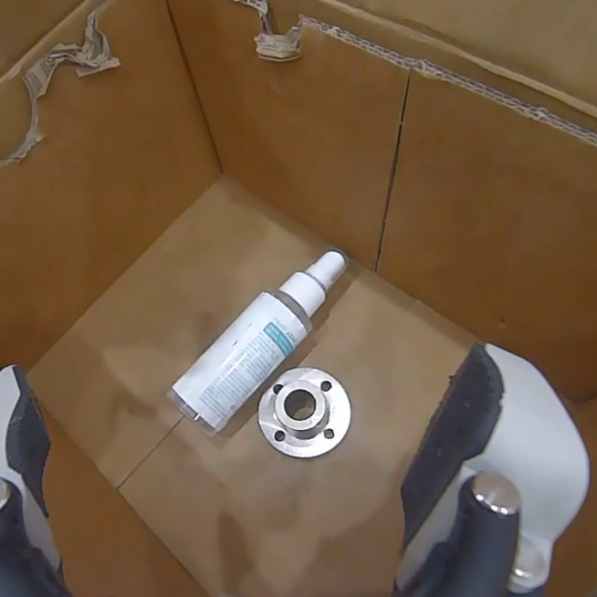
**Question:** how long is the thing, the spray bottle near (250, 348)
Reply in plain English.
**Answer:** It's about 13.9 centimetres long.

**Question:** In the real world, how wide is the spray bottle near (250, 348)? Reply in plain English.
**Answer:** About 3.9 centimetres across.

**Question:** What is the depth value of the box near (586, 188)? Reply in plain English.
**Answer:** I'd say 13.9 centimetres.

